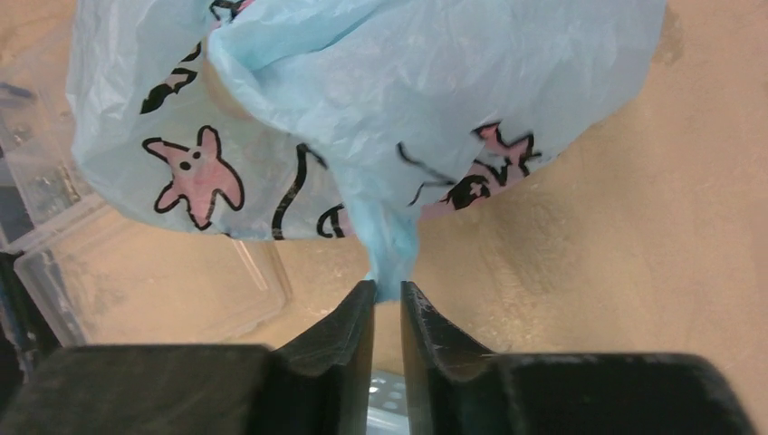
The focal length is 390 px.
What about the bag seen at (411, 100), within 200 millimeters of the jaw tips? Yes.
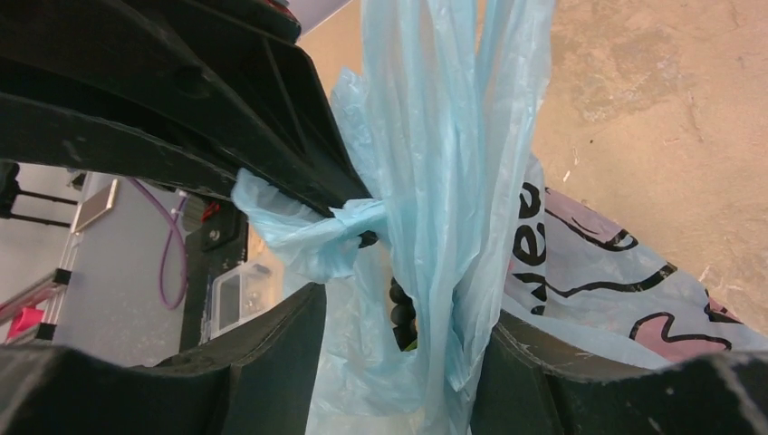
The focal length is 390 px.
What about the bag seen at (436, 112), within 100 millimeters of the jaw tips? Yes.
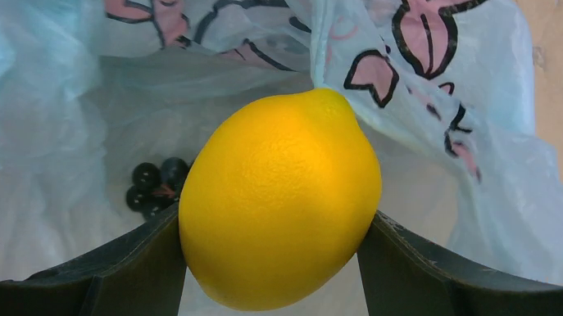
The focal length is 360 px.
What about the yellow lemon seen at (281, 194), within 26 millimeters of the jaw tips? No.
